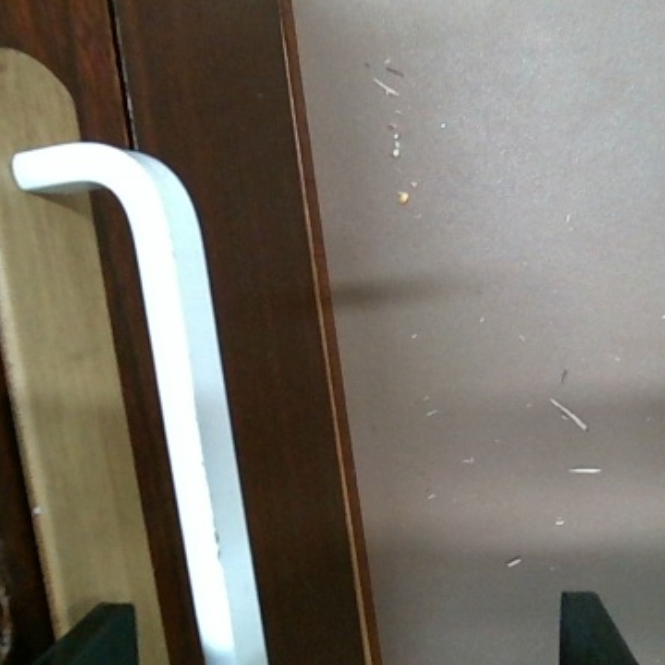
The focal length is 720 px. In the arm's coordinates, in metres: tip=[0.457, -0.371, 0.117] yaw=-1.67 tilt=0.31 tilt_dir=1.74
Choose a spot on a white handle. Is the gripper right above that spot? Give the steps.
White handle: pixel (165, 229)
Where the gripper would land: (465, 450)
Gap right in the picture ≈ -0.027 m
Gap up in the picture ≈ 0.088 m
Picture right, in the arm's axes = (cos(yaw), sin(yaw)) = (cos(-1.67), sin(-1.67)) = (-0.099, -0.995)
Picture up, in the arm's axes = (-sin(yaw), cos(yaw)) = (0.995, -0.099)
Move = gap right × picture right + gap up × picture up = -0.027 × (-0.099, -0.995) + 0.088 × (0.995, -0.099) = (0.090, 0.018) m
Target = tip + move = (0.457, -0.371) + (0.090, 0.018) = (0.547, -0.353) m
Length of the move = √(0.090² + 0.018²) = 0.092 m
Lined up (within 0.02 m)? 0.092 ≥ 0.02, so no
